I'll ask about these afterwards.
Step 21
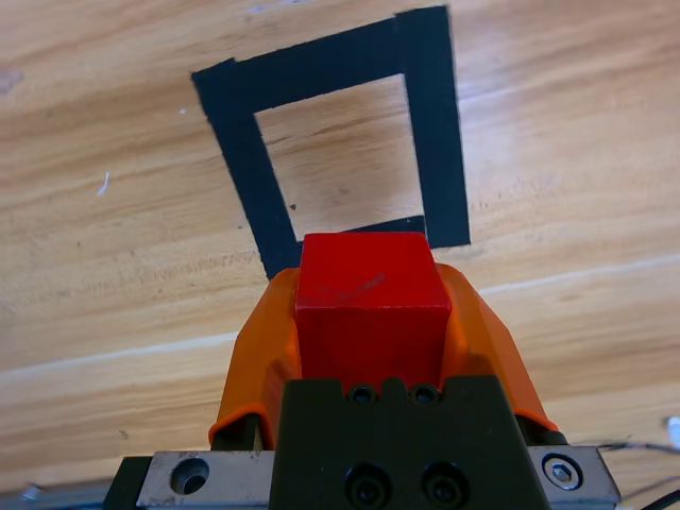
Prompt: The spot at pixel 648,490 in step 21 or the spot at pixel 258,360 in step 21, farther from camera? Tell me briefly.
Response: The spot at pixel 648,490 in step 21.

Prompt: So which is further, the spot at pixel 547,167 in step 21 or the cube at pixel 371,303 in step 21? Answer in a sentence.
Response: The spot at pixel 547,167 in step 21 is farther.

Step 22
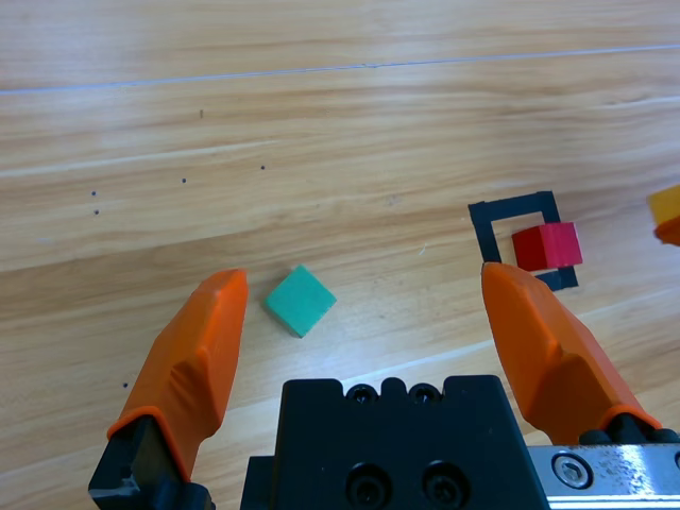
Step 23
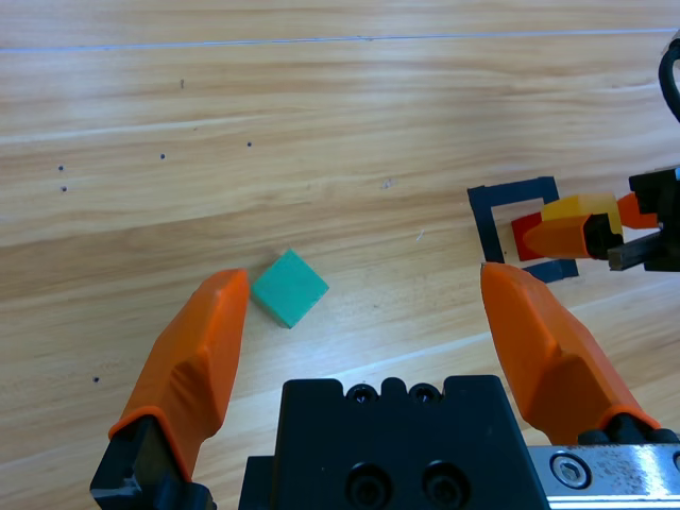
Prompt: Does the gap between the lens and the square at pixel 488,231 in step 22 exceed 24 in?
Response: No.

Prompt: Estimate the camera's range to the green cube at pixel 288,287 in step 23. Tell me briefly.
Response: 11.3 in or so.

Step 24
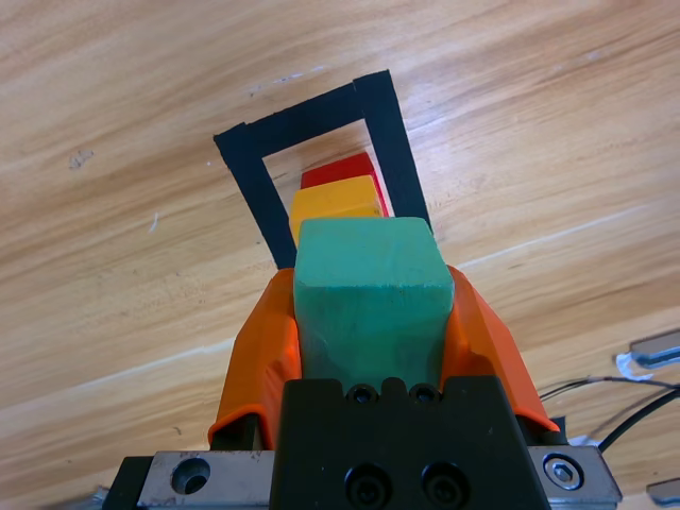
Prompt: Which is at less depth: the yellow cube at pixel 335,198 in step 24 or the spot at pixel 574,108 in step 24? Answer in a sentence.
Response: The closer one is the yellow cube at pixel 335,198 in step 24.

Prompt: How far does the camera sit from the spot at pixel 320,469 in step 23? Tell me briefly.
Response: Estimated at 2.6 in.

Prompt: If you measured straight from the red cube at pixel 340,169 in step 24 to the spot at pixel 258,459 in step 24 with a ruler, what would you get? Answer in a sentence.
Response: It's about 6.9 in.

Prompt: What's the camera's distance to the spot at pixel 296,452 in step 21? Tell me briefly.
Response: Roughly 2.6 in from the viewpoint.

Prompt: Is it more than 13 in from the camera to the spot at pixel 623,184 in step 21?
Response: No.

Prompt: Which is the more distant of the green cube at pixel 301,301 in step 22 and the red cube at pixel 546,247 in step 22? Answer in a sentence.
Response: The red cube is deeper.

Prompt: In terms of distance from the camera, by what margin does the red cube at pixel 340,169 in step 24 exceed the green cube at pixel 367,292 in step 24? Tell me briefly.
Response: Looks like 4.8 in.

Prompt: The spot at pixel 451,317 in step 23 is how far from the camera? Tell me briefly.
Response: 14.3 in or so.

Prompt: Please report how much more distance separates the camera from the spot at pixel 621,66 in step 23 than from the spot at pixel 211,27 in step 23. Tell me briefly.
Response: by 4.7 in

